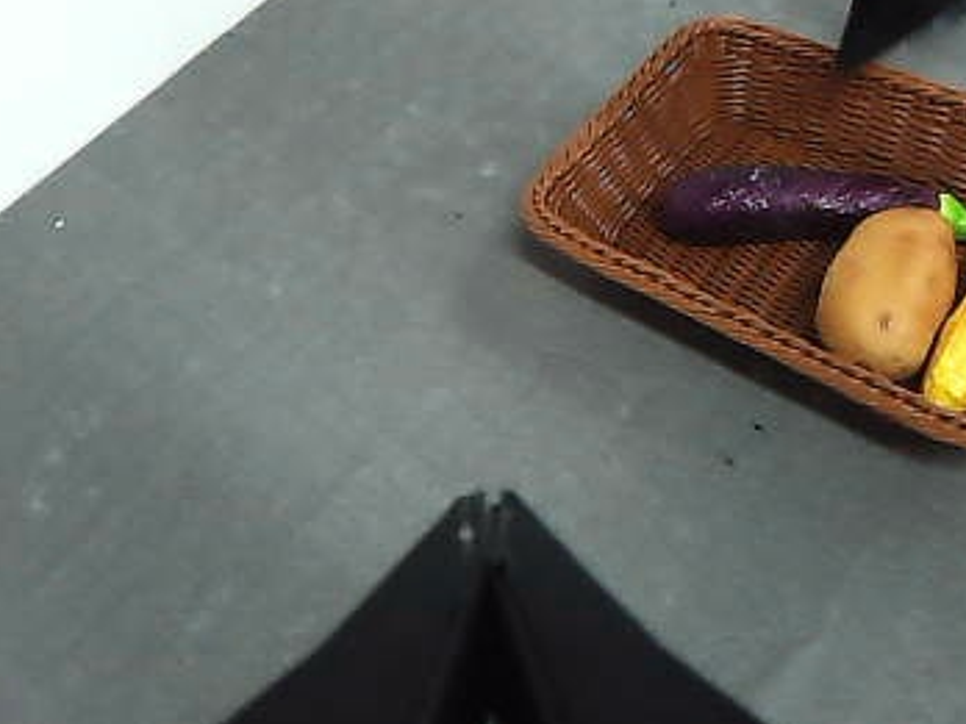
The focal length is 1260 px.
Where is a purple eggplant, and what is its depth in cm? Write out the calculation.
Location: (786, 195)
Edge pixels: (659, 204), (958, 201)
Span in pixels = sqrt((958 - 659)^2 + (204 - 201)^2) = 299 px
Real span: about 15.4 cm
Distance = focal length * real span / span in pixels = 1260 * 15.4 / 299 = 64.9 cm
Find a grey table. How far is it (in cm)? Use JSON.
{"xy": [220, 364], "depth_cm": 74.2}
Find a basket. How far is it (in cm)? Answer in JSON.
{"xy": [759, 109], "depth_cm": 74.7}
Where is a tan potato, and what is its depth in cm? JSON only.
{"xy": [884, 292], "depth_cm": 58.7}
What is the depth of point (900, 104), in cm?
67.5
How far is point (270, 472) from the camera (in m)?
0.684
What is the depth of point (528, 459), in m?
0.653
